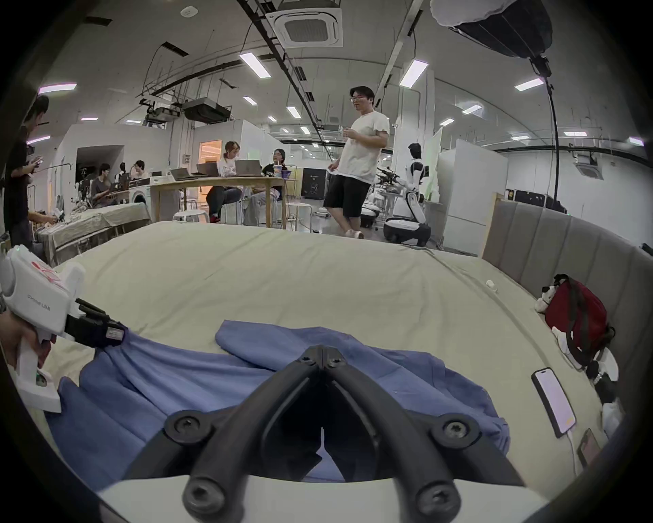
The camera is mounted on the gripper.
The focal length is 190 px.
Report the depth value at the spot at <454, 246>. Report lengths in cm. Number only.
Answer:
263
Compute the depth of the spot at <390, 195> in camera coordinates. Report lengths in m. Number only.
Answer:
3.39
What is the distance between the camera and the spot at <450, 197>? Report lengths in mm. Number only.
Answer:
2430
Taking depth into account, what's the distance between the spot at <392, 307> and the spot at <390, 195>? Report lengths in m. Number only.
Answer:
3.45
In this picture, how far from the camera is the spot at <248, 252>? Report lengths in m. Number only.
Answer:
0.60
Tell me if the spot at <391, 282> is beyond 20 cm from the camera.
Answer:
yes
